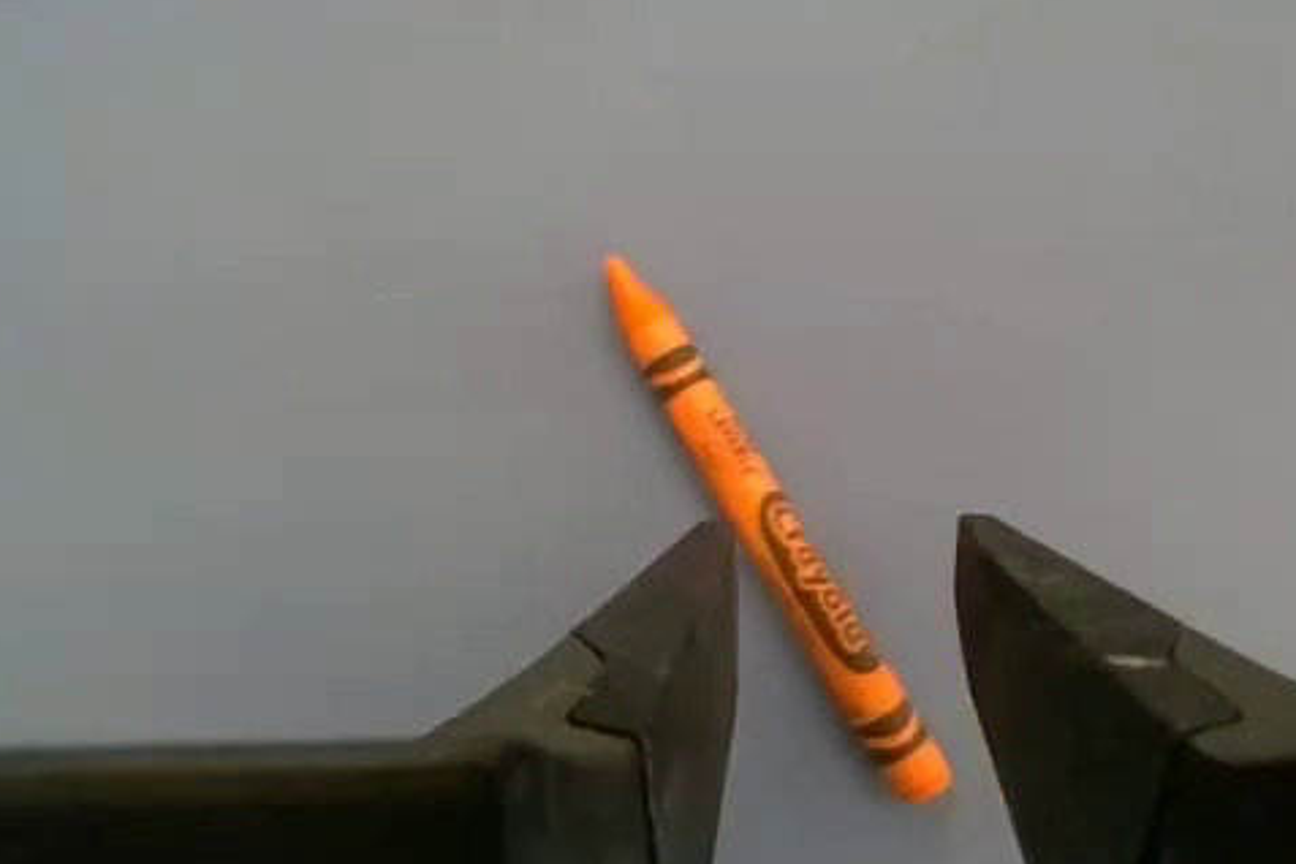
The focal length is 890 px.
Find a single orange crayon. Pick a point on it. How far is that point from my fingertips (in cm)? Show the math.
Where the fingertips would meet: pixel (845, 577), depth ≈ 10.9 cm
Single orange crayon: pixel (772, 531), depth ≈ 12.8 cm
Ahead = object depth - fingertip depth = 12.8 - 10.9 = 1.9 cm
Right of the fingertips ≈ -0.9 cm
Down from the fingertips ≈ -0.3 cm
Distance = √(ahead² + right² + down²) = √(1.9² + (-0.9)² + (-0.3)²) = 2.1 cm
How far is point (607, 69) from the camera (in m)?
0.150
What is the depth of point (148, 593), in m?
0.117
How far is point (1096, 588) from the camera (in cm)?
8.4
